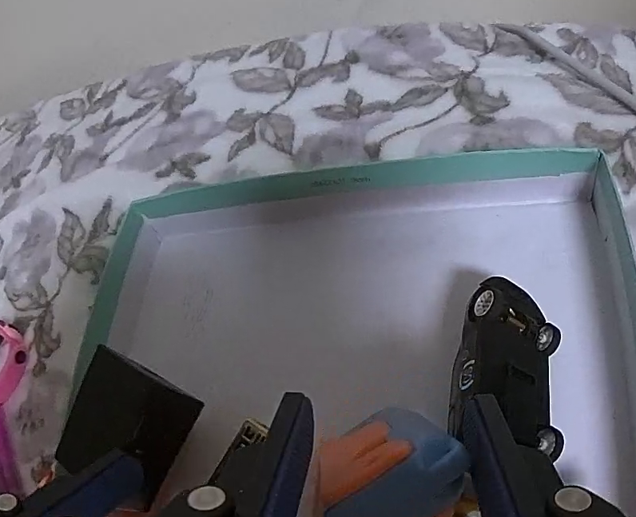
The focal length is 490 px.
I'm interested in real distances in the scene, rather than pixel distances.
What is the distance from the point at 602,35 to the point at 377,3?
157 mm

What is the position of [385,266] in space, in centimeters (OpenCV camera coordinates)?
(2.8, 0.3, 20.7)

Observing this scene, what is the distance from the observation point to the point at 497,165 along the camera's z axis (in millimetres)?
192

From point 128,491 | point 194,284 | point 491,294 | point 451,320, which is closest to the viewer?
point 128,491

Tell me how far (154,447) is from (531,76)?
0.259 meters

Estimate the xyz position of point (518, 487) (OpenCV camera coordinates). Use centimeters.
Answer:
(3.5, 4.2, 7.6)

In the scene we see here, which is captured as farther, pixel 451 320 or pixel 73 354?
pixel 73 354

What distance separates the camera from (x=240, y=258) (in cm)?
23.4

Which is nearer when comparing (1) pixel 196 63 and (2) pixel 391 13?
(2) pixel 391 13

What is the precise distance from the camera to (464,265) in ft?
0.641

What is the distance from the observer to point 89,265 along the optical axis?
0.275m

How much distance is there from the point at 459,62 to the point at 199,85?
0.185m

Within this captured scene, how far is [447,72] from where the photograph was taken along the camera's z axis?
10.47 inches

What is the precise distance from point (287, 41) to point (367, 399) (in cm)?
26.5

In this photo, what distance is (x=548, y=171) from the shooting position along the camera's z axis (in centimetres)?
18.7

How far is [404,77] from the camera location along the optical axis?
273 mm

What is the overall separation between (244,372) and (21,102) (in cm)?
48.3

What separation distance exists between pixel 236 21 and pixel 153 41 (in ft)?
0.278

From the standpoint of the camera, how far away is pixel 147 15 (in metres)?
0.363

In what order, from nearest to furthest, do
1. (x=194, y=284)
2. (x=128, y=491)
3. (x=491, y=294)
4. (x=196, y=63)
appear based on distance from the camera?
(x=128, y=491) < (x=491, y=294) < (x=194, y=284) < (x=196, y=63)

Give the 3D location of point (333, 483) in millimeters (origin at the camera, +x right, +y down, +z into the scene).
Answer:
(2, 51, 104)

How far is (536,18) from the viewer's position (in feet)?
0.952
